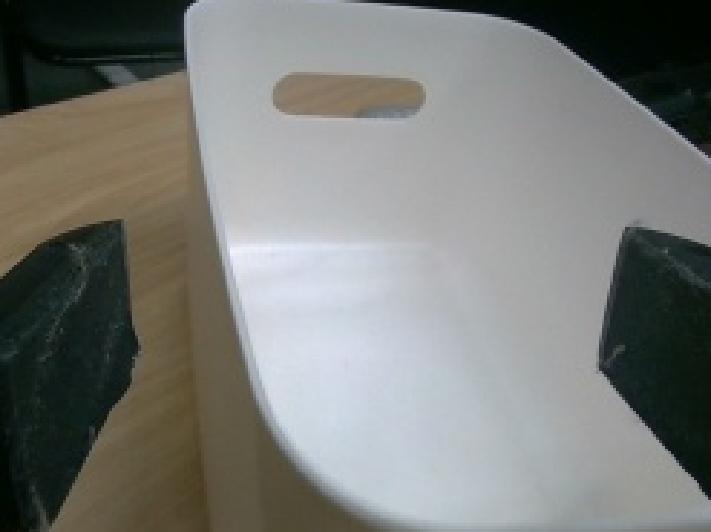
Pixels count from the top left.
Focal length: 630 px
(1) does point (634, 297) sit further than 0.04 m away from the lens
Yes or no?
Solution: yes
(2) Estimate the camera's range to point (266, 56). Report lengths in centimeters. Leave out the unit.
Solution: 30.3
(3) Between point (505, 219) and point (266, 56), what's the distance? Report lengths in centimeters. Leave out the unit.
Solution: 15.4
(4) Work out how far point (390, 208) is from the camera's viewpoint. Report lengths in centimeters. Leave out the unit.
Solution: 37.6
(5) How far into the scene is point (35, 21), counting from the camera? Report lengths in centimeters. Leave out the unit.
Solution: 93.9
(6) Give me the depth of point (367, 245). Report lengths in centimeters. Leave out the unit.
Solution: 38.1
